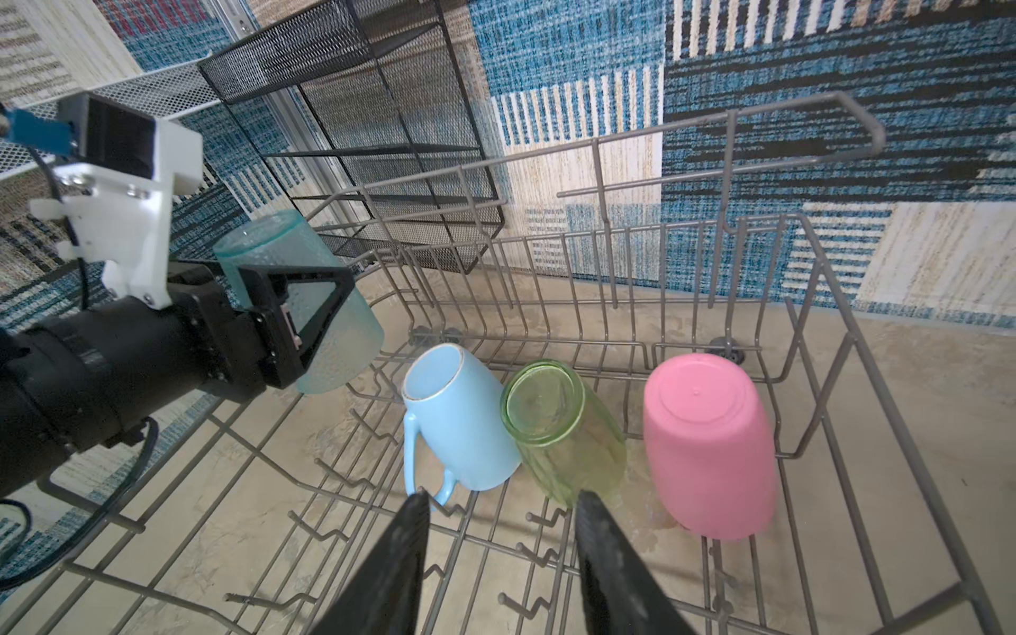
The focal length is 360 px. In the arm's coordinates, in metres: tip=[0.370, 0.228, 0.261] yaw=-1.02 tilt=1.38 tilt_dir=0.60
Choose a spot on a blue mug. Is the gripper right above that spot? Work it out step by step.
Blue mug: at (462, 424)
Spot straight below the gripper: below the image
Error right in the image ≈ -0.061 m
Error up in the image ≈ 0.124 m
Image right, in the arm's axes = (cos(yaw), sin(yaw)) = (cos(-1.02), sin(-1.02)) = (0.523, -0.852)
Image up, in the arm's axes = (-sin(yaw), cos(yaw)) = (0.852, 0.523)
Move = error right × image right + error up × image up = -0.061 × (0.523, -0.852) + 0.124 × (0.852, 0.523) = (0.074, 0.117) m
New position = tip + move = (0.370, 0.228) + (0.074, 0.117) = (0.444, 0.345) m
Distance to move = √(0.074² + 0.117²) = 0.138 m
Lined up (within 0.02 m)? 0.138 ≥ 0.02, so no
